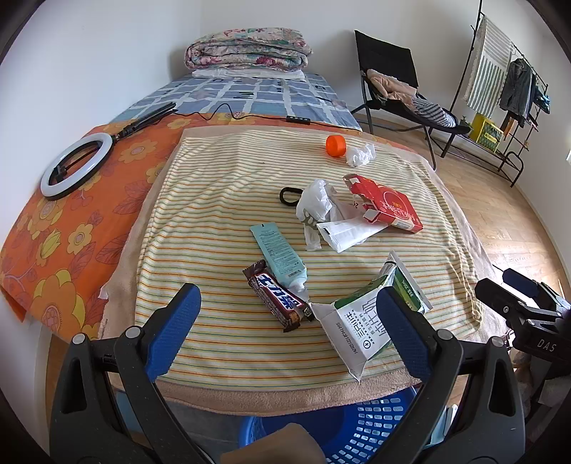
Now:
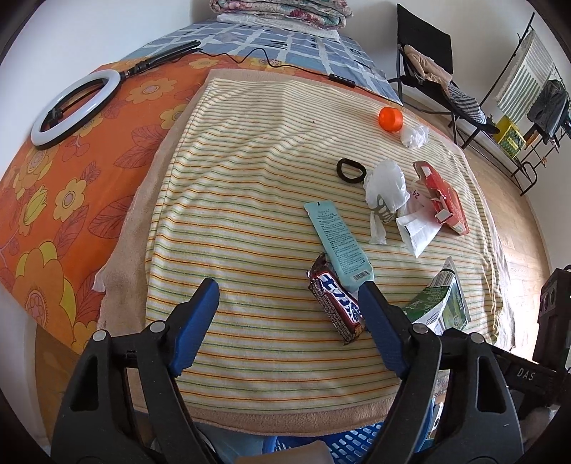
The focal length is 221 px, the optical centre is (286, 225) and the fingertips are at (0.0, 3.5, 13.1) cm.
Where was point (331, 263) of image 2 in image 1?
[269, 267]
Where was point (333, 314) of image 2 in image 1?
[269, 303]
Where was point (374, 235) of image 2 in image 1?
[308, 243]
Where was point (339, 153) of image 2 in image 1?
[284, 184]
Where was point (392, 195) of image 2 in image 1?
[314, 207]
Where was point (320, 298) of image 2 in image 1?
[257, 292]
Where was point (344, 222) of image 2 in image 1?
[283, 236]
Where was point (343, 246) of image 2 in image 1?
[279, 253]
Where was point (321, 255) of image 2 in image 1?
[260, 261]
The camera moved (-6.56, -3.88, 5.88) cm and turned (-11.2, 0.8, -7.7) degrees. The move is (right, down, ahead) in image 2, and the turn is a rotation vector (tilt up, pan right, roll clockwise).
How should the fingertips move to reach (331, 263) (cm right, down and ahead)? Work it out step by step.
Same point in image 1: (269, 267)
Lens distortion: small
Corrected for the turn = (269, 267) rotated by (11.2, -0.8, 7.7) degrees = (264, 221)
Shift in x = 264 − 331 = -67 px
Pixels from centre = 264 − 286 = -22 px
Depth = (focal length × move right − pixels from centre × move ahead) ÷ shift = (221 × (-6.56) − (-22) × 5.88) ÷ (-67) = (-1449.76 − (-129.36)) ÷ (-67) = -1320.4 ÷ (-67) = 19.7 cm
Right of the camera = (x − centre x) × depth ÷ focal length = (331 − 286) × 19.7 ÷ 221 = 4.0 cm
Down from the camera = (y − centre y) × depth ÷ focal length = (263 − 225) × 19.7 ÷ 221 = 3.4 cm
From the fingertips = (right, down, depth) − fingertips = (4.0, 3.4, 19.7) − (0.0, 3.5, 13.1) = (4.0, -0.1, 6.6) cm
If I closed now, would that point be between the fingertips? no
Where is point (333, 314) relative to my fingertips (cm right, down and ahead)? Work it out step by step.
Same point in image 1: (269, 303)
Lens distortion: too large to triangulate
Depth by eye ≈ 16.4 cm
Right of the camera ≈ 3.8 cm
Down from the camera ≈ 7.2 cm
From the fingertips = (right, down, depth) − fingertips = (3.8, 7.2, 16.4) − (0.0, 3.5, 13.1) = (3.8, 3.7, 3.3) cm
If I closed now, would that point be between the fingertips? no
